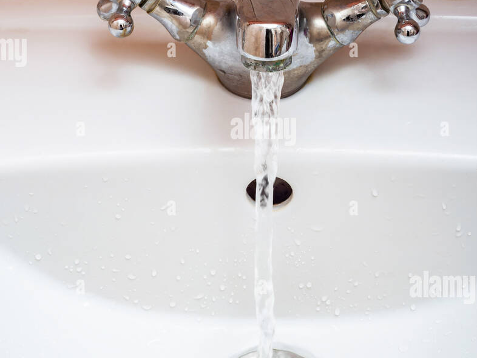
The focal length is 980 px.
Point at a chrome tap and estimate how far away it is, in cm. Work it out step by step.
Location: (264, 16)
Opposite edges: (97, 11), (428, 19)
Span in the image = √((428 - 97)² + (19 - 11)²) = 331 px
Actual span ≈ 18.7 cm
Distance from the camera = focal length × actual span / span in the image = 980 × 18.7 / 331 = 55.4 cm
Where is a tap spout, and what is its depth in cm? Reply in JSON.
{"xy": [266, 25], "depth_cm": 51.2}
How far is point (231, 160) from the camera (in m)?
0.59
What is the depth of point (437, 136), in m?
0.59
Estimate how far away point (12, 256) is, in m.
0.59
